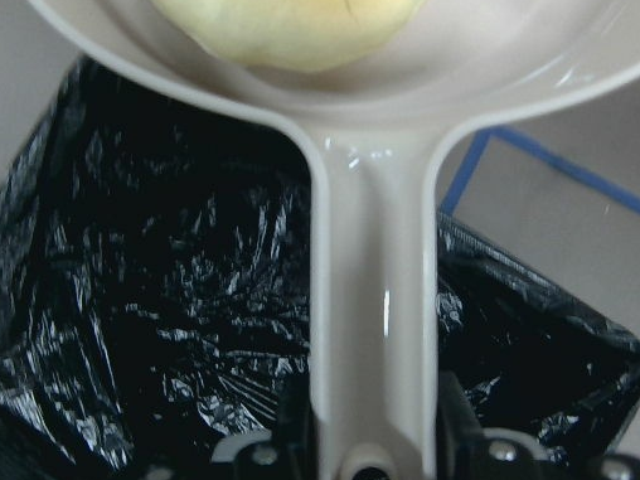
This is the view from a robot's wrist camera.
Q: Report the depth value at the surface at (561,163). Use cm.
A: 40.0 cm
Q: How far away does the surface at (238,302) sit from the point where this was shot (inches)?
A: 13.2 in
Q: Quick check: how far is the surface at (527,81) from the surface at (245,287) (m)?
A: 0.195 m
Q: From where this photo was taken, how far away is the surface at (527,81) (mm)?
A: 198 mm
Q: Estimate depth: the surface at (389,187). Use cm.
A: 15.4 cm
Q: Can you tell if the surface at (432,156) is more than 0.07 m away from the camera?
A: yes
